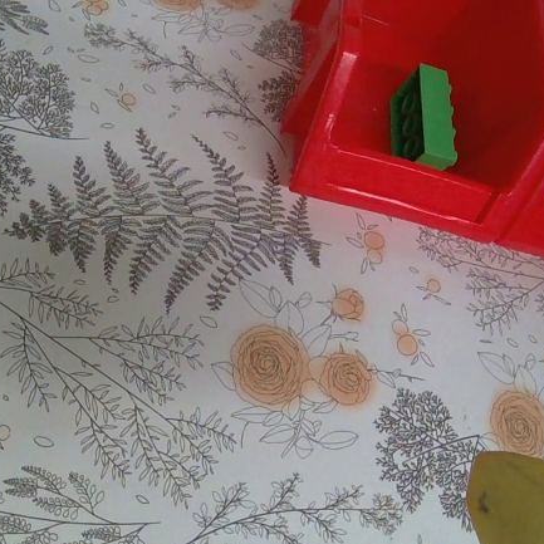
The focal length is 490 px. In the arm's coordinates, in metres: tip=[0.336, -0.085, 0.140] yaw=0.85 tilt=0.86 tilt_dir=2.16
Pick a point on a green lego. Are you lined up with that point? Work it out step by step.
Green lego: pixel (424, 132)
Spot straight below the gripper: (139, 487)
Offset right in the picture ≈ 0.143 m
Offset up in the picture ≈ 0.180 m
Picture right, in the arm's axes = (cos(yaw), sin(yaw)) = (cos(0.85), sin(0.85)) = (0.660, 0.751)
Picture up, in the arm's axes = (-sin(yaw), cos(yaw)) = (-0.751, 0.660)
Move = offset right * picture right + offset up * picture up = 0.143 * (0.660, 0.751) + 0.180 * (-0.751, 0.660) = (-0.041, 0.226) m
New position = tip + move = (0.336, -0.085) + (-0.041, 0.226) = (0.295, 0.141) m
Length of the move = sqrt((-0.041)^2 + 0.226^2) = 0.230 m
Lined up (within 0.02 m)? 0.230 >= 0.02, so no
